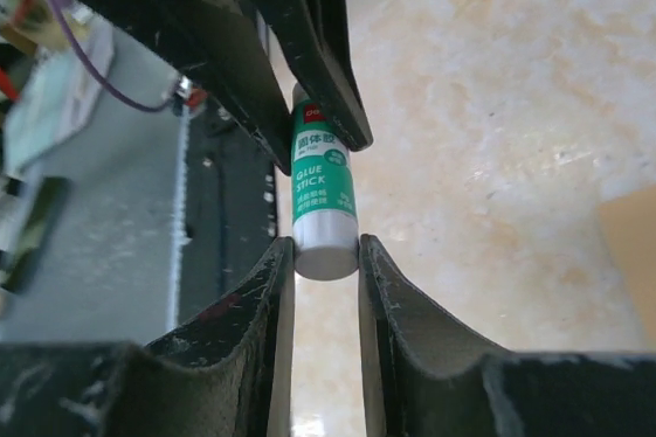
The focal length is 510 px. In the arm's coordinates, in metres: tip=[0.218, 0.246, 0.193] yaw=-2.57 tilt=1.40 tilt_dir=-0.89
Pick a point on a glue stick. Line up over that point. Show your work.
Glue stick: pixel (326, 230)
Where the gripper would land: (329, 245)
Gap right in the picture ~ 0.007 m
Gap up in the picture ~ -0.001 m
Picture right, in the arm's axes = (cos(yaw), sin(yaw)) = (cos(-2.57), sin(-2.57)) = (-0.841, -0.541)
Picture up, in the arm's axes = (-sin(yaw), cos(yaw)) = (0.541, -0.841)
Move = gap right * picture right + gap up * picture up = 0.007 * (-0.841, -0.541) + (-0.001) * (0.541, -0.841) = (-0.006, -0.003) m
Goal = tip + move = (0.218, 0.246) + (-0.006, -0.003) = (0.212, 0.243) m
Length of the move = sqrt((-0.006)**2 + (-0.003)**2) = 0.007 m
Lined up to begin with (within 0.02 m)? 0.007 < 0.02, so yes
